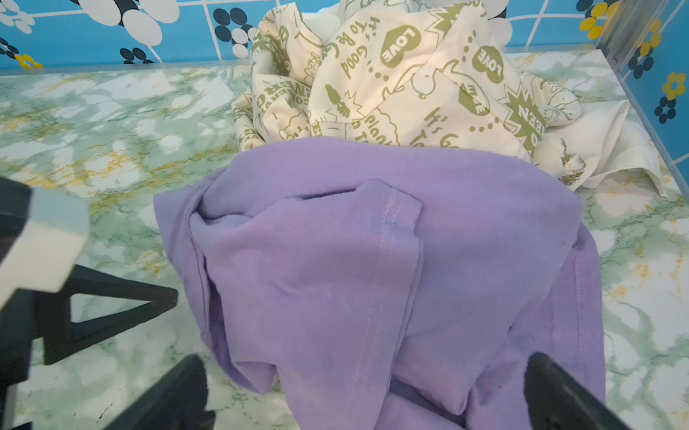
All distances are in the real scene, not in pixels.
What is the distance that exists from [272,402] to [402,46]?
0.916 ft

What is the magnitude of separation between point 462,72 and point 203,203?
0.225 m

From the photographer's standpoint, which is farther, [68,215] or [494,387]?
[494,387]

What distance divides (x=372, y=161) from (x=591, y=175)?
255mm

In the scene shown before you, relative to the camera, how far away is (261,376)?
0.254m

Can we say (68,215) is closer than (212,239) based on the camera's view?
Yes

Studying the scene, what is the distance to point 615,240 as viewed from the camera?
309mm

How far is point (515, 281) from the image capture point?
0.213 metres

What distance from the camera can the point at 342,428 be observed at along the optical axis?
0.753 feet

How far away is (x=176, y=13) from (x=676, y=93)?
2.273 ft

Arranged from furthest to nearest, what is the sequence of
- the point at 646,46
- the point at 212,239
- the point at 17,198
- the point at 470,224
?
1. the point at 646,46
2. the point at 212,239
3. the point at 470,224
4. the point at 17,198

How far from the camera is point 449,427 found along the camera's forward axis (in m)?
0.239

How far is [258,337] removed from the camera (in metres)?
0.212

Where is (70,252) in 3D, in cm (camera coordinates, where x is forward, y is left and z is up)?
(13.9, 10.8, -1.3)

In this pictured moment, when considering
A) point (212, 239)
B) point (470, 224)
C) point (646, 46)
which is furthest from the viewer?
point (646, 46)

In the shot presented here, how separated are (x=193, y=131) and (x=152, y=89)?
0.121 m

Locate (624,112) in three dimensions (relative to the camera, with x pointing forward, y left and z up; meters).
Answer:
(0.302, -0.277, 0.096)

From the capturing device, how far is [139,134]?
452mm

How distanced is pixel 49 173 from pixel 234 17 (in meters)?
0.315

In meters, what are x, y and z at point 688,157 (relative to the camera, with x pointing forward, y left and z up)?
(0.368, -0.415, 0.065)

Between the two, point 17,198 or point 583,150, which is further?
point 583,150

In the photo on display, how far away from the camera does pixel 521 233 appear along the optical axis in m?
0.214

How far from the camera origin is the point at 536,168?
0.228 meters
